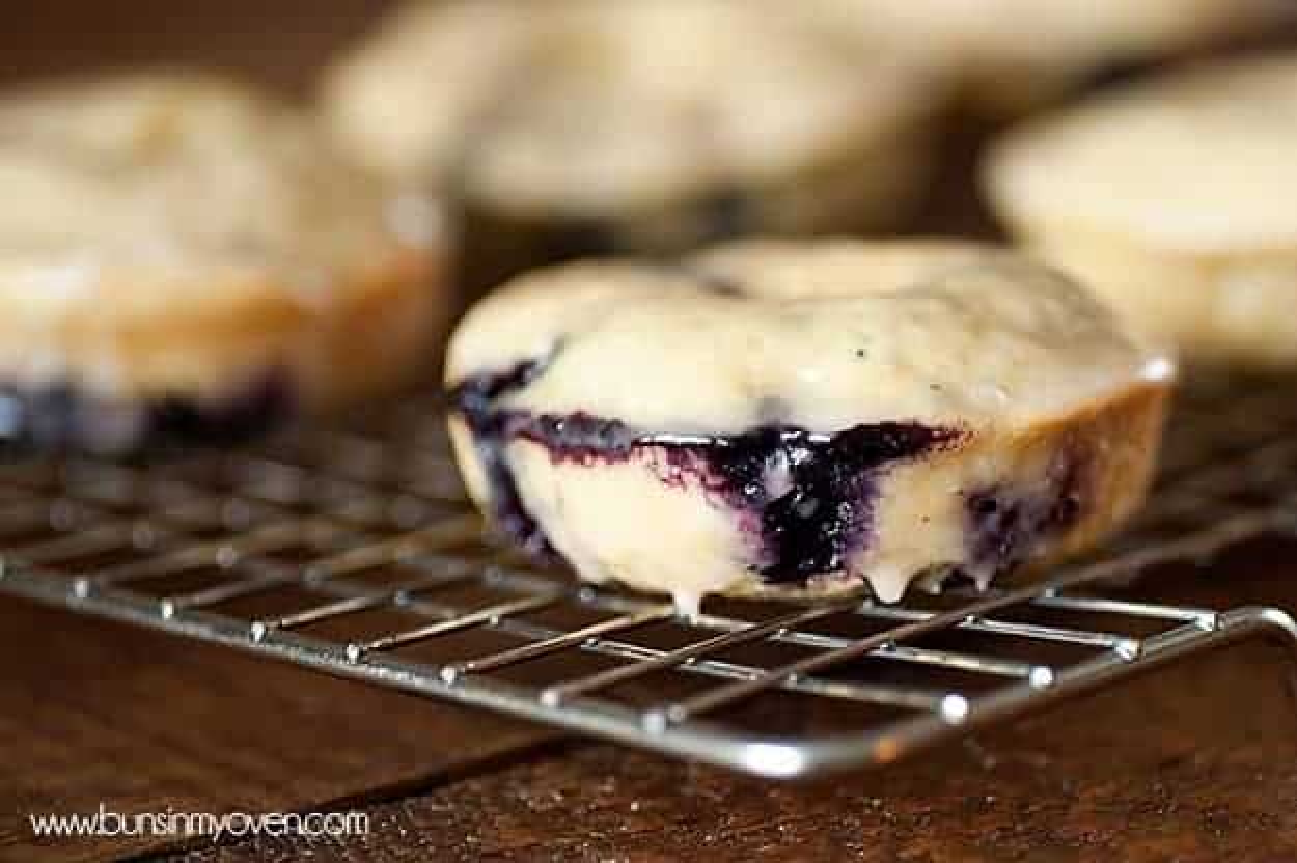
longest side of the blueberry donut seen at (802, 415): 0.08 m.
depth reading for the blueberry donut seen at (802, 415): 0.34 m.
